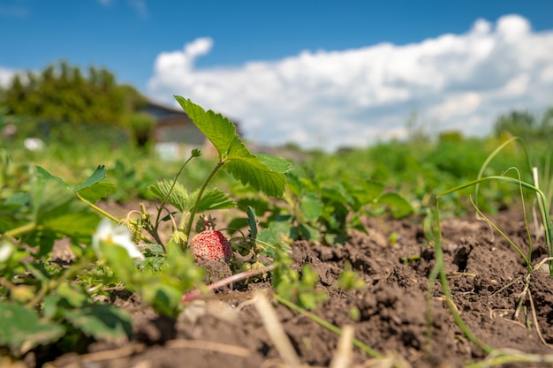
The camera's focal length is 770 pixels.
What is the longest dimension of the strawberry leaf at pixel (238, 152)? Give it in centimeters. Looks like 9.3cm.
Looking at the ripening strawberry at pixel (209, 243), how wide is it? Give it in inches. It's about 0.9in across.
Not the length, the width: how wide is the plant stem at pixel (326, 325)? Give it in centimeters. It measures about 0.3cm.
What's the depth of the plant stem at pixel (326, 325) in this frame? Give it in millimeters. Approximately 376mm.
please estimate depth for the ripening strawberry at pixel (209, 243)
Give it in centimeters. I'd estimate 50.3cm.
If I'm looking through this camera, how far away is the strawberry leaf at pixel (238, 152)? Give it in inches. I'd say 19.3in.
